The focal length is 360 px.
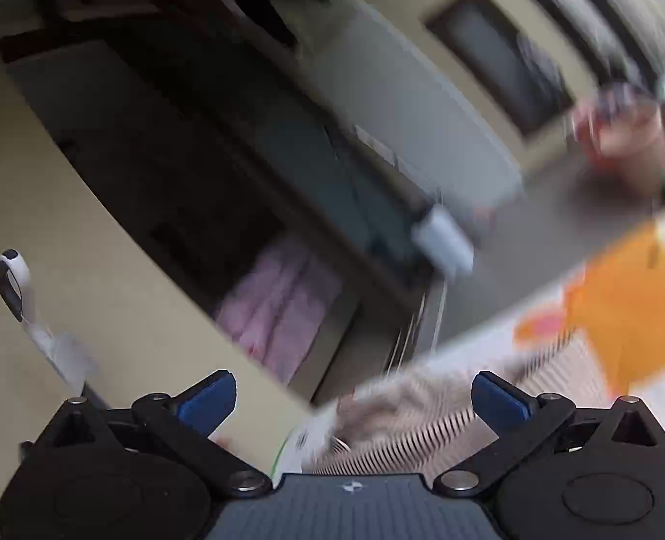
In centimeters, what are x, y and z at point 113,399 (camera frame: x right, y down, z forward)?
(-46.1, 26.1, 62.1)

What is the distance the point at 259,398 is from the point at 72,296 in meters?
0.527

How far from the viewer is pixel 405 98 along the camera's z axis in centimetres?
197.0

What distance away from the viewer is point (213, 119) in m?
1.436

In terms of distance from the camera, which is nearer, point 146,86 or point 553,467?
point 553,467

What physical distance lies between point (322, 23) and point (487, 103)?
1107mm

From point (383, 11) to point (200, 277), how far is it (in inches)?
71.88

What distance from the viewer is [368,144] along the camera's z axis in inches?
85.49

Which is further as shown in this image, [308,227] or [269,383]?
[308,227]

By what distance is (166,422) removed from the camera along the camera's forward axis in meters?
0.074

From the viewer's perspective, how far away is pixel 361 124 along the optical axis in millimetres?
2130

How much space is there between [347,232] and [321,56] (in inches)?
47.49

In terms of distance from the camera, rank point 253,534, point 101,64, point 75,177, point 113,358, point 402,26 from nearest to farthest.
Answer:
1. point 253,534
2. point 113,358
3. point 75,177
4. point 101,64
5. point 402,26

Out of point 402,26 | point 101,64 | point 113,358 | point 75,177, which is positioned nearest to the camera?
point 113,358

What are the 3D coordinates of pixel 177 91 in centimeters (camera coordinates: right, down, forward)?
(-70.7, -81.5, 139.8)

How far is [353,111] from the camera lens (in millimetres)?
2105

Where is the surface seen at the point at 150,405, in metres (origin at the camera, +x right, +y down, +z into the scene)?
(-0.048, 0.034, 0.081)

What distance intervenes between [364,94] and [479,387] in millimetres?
2215

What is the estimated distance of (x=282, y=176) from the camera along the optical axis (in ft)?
5.012

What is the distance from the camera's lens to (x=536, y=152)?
6.186 ft

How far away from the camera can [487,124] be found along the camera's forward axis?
191.2cm

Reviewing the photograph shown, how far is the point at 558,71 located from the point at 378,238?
5.094ft

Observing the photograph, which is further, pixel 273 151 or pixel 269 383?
pixel 273 151
